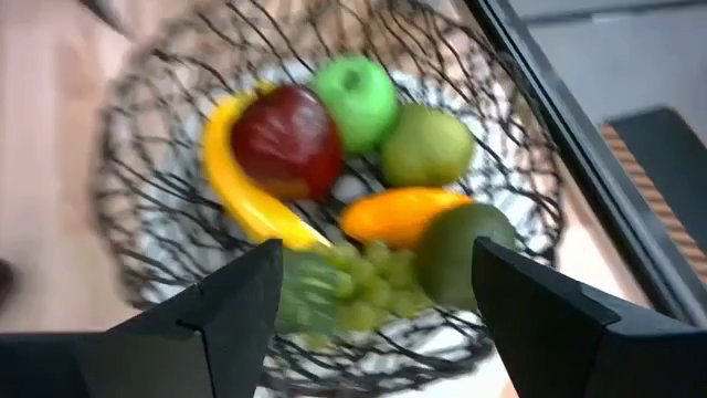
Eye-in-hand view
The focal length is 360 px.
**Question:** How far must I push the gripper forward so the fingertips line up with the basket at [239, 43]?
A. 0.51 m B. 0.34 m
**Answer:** B

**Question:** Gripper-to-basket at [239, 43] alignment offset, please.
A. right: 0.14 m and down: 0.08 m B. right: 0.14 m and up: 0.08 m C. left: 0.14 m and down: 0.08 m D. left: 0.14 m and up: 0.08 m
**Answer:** D

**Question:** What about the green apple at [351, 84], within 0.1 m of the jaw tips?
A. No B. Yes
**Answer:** A

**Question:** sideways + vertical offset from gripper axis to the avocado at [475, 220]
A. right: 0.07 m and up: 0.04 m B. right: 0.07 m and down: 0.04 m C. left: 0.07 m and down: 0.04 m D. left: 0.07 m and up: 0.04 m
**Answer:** B

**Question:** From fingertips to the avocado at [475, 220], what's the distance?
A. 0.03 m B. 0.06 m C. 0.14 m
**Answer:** C

